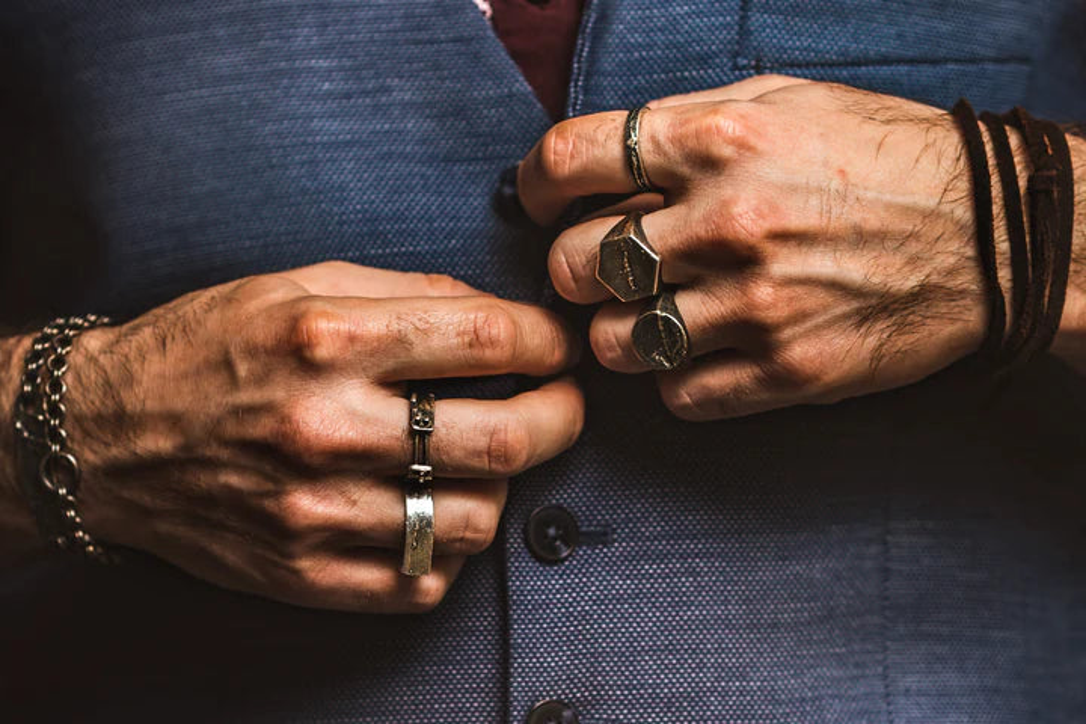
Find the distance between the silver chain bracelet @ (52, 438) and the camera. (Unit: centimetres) 37.1 centimetres
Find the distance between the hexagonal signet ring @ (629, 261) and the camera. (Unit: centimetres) 32.9 centimetres
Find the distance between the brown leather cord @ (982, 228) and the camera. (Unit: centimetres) 34.4 centimetres
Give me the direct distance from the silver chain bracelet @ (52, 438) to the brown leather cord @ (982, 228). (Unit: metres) 0.252 metres
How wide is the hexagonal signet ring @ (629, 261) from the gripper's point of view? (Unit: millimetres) 20 millimetres
